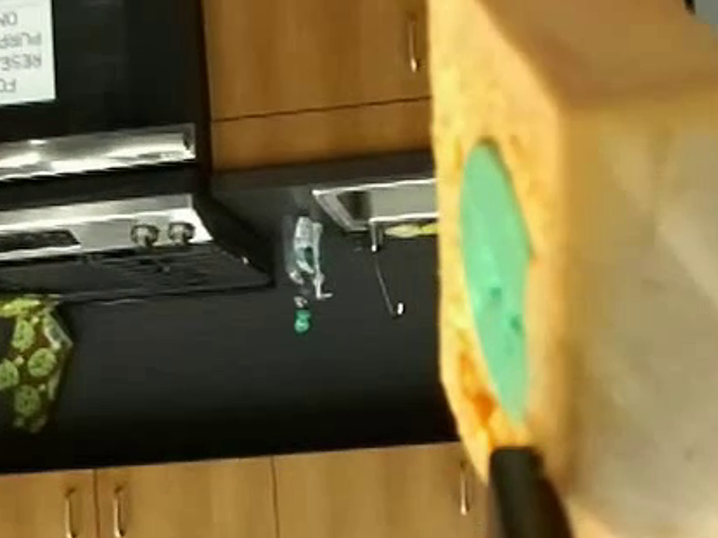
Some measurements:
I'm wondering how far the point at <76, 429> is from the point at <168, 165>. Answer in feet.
About 2.7 feet.
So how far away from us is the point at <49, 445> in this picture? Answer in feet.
About 9.6 feet.
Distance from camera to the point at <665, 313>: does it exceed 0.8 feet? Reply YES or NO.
NO.
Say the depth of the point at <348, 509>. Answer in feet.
About 8.1 feet.
